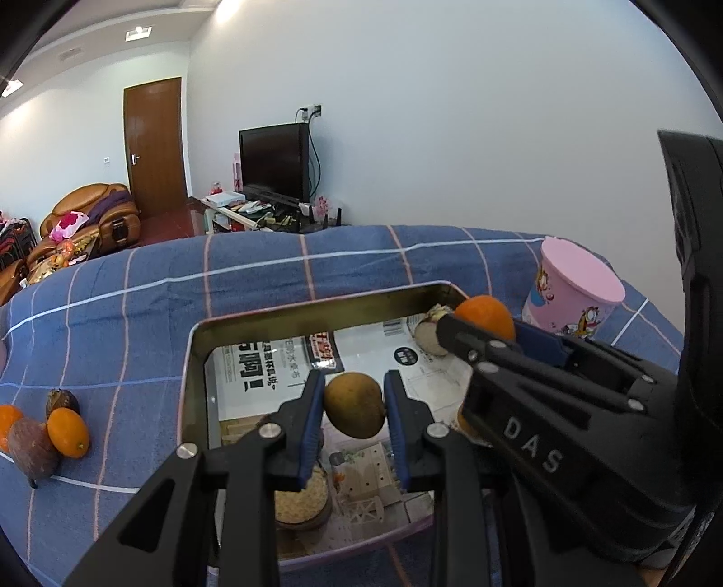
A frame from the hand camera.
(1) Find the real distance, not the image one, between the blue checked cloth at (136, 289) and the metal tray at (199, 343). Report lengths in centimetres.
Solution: 11.1
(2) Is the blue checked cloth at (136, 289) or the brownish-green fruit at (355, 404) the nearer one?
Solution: brownish-green fruit
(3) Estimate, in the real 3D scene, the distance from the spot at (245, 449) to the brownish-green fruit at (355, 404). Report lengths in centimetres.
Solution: 4.7
